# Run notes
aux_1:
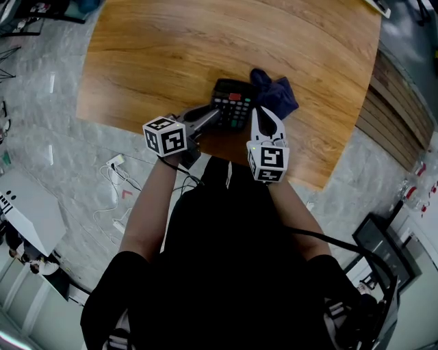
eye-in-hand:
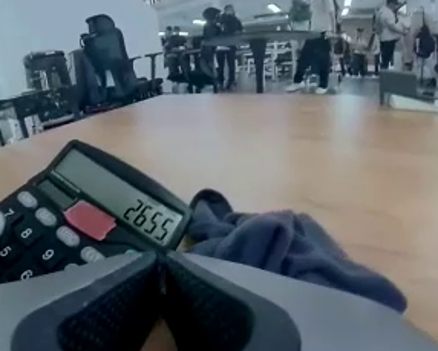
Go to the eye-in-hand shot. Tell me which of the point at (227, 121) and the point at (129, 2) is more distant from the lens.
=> The point at (129, 2).
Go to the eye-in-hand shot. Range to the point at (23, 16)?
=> 189.9cm.
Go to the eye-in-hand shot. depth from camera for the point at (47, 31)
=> 228.5cm.
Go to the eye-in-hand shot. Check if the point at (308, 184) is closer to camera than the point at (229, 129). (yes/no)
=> Yes.
